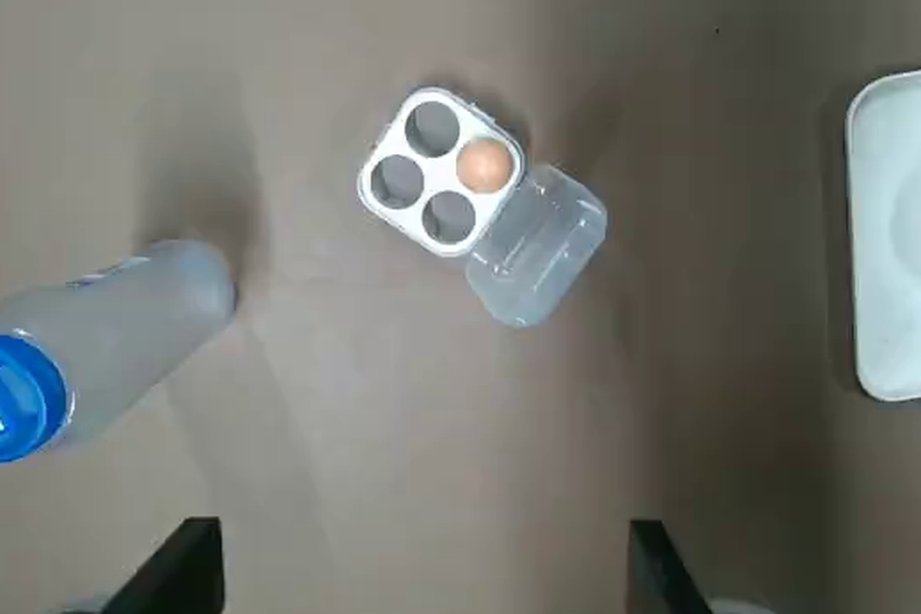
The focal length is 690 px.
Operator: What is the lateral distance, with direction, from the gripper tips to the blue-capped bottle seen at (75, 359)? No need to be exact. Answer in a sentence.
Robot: To be in line with the blue-capped bottle seen at (75, 359), the fingertips should slide 195 mm to the left.
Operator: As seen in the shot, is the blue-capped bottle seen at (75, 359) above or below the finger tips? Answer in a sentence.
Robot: The blue-capped bottle seen at (75, 359) appears above the finger tips in the shot.
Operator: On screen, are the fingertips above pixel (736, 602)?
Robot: Yes.
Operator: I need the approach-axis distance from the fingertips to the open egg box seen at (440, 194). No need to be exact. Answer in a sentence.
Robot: The approach-axis offset between the TCP and the open egg box seen at (440, 194) is 382 mm.
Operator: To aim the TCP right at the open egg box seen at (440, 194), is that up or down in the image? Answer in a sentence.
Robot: Judging by the wrist camera, the tool tip reaches alignment with the open egg box seen at (440, 194) by moving up.
